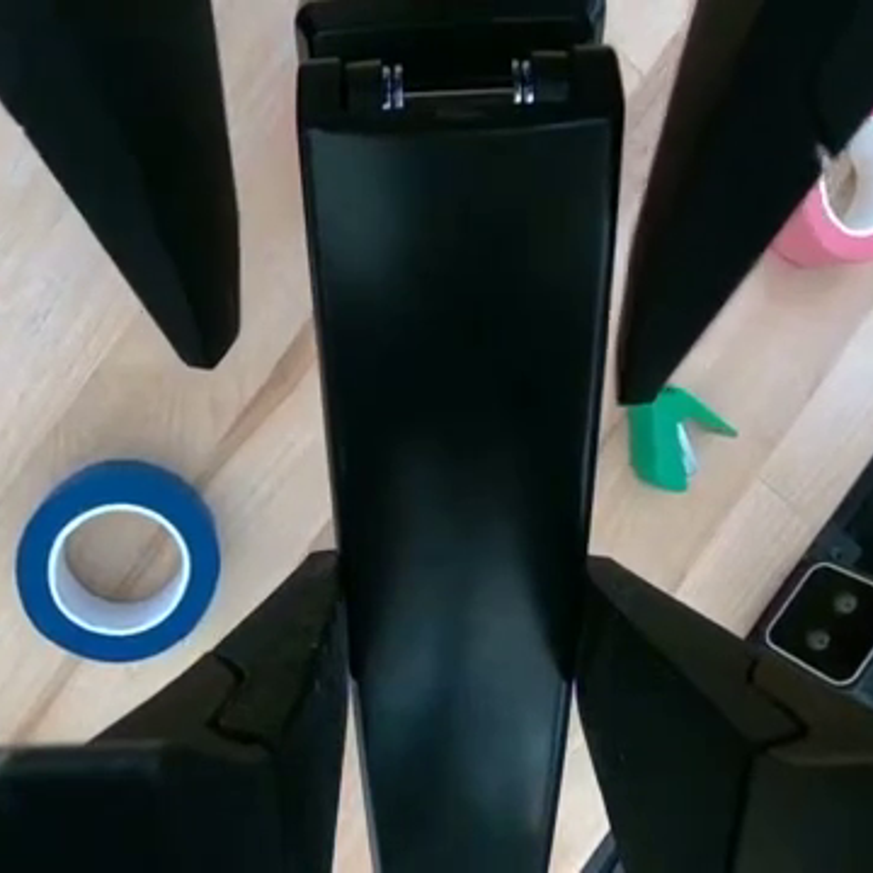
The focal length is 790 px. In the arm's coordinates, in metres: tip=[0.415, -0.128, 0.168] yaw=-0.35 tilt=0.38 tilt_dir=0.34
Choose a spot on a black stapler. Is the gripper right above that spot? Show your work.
Black stapler: at (447, 364)
Where the gripper would land: (454, 581)
Error right in the image ≈ -0.013 m
Error up in the image ≈ 0.030 m
Image right, in the arm's axes = (cos(yaw), sin(yaw)) = (cos(-0.35), sin(-0.35)) = (0.939, -0.343)
Image up, in the arm's axes = (-sin(yaw), cos(yaw)) = (0.343, 0.939)
Move = error right × image right + error up × image up = -0.013 × (0.939, -0.343) + 0.030 × (0.343, 0.939) = (-0.002, 0.033) m
Target = tip + move = (0.415, -0.128) + (-0.002, 0.033) = (0.413, -0.095) m
Length of the move = √((-0.002)² + 0.033²) = 0.033 m
Lined up (within 0.02 m)? 0.033 ≥ 0.02, so no
